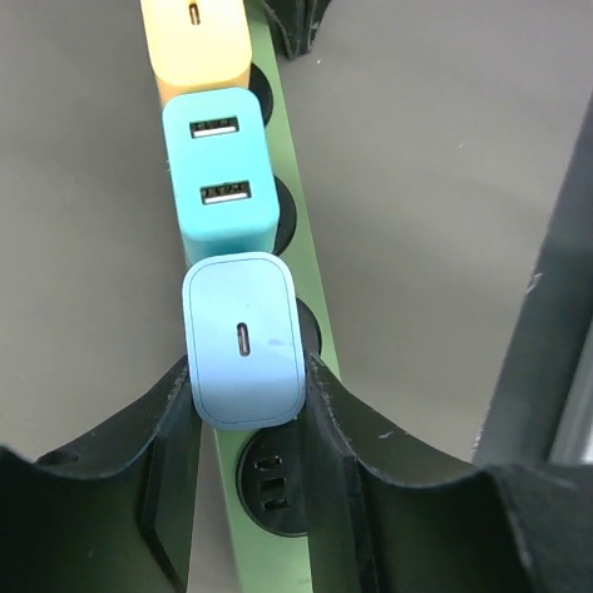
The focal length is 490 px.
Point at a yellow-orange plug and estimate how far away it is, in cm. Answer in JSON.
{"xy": [198, 43], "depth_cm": 13.1}
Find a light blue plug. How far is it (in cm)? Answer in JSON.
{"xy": [242, 320], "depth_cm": 12.6}
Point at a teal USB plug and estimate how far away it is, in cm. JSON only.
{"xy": [218, 168], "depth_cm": 12.6}
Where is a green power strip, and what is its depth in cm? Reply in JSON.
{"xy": [263, 569], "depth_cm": 16.6}
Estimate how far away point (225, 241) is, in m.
0.13
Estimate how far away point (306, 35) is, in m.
0.20
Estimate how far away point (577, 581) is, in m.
0.03
